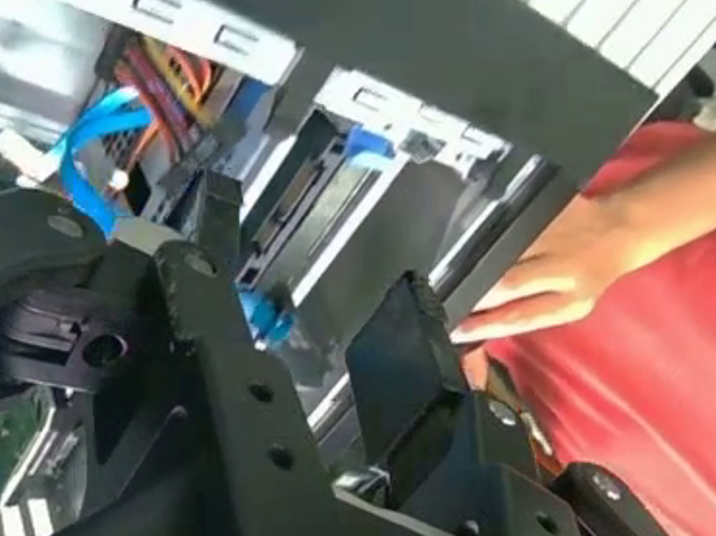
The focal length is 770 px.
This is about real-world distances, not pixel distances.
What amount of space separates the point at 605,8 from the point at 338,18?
0.094 m

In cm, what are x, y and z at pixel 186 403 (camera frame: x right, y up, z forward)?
(-2.0, -1.6, 8.6)

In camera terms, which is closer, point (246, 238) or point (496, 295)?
point (246, 238)

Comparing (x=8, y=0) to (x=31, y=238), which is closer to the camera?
(x=31, y=238)

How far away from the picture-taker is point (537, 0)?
8.86 inches

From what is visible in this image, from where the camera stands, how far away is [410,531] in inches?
3.44

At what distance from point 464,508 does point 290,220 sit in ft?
0.549

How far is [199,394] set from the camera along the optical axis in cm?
8.3

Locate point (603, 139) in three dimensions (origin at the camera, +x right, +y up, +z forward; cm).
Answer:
(8.1, 4.3, 27.1)

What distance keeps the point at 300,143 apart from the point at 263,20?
0.231ft

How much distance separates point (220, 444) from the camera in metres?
0.076

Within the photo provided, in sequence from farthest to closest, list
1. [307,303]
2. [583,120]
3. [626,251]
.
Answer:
[626,251]
[307,303]
[583,120]

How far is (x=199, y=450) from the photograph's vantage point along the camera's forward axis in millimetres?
80

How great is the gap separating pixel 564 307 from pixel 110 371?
0.491 metres

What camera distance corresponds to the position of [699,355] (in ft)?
2.476

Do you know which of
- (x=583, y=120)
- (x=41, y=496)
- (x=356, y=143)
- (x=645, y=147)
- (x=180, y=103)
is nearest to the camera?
(x=180, y=103)

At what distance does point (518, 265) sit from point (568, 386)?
345 mm

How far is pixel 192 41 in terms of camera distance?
0.178 m

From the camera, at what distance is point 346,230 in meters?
0.270

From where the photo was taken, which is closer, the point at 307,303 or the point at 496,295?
the point at 307,303

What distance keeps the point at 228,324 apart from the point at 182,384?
0.015m

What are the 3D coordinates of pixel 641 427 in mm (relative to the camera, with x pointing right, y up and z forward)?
(274, -157, 781)

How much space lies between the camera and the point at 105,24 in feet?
1.110
